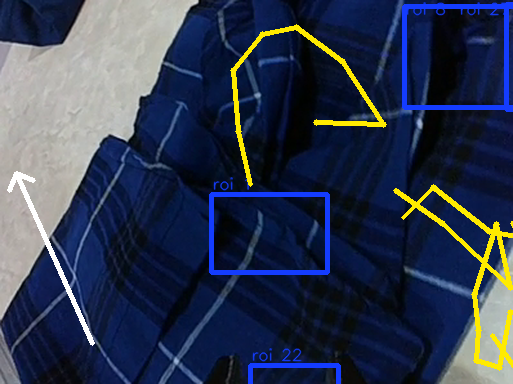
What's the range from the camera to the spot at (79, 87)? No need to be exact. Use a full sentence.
The camera's distance to the spot at (79, 87) comes out to 42 centimeters.
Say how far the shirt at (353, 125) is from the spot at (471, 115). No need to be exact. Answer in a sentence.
The distance from the shirt at (353, 125) to the spot at (471, 115) is 6 centimeters.
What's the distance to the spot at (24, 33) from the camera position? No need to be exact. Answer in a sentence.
In this image, the depth of the spot at (24, 33) is roughly 48 centimeters.
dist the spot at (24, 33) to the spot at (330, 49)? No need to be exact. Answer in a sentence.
The distance from the spot at (24, 33) to the spot at (330, 49) is 43 centimeters.
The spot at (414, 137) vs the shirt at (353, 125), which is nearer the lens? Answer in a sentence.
Of the spot at (414, 137) and the shirt at (353, 125), nearest the camera position is the spot at (414, 137).
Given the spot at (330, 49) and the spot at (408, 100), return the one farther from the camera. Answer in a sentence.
Of the spot at (330, 49) and the spot at (408, 100), the more remote from the camera is the spot at (330, 49).
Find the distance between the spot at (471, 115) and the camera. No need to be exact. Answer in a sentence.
The z-distance from the camera to the spot at (471, 115) is 18 centimeters.
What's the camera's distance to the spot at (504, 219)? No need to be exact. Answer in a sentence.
The estimated depth of the spot at (504, 219) from the camera is 17 centimeters.
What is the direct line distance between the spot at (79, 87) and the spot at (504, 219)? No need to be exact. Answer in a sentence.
The segment joining the spot at (79, 87) and the spot at (504, 219) has a length of 41 centimeters.
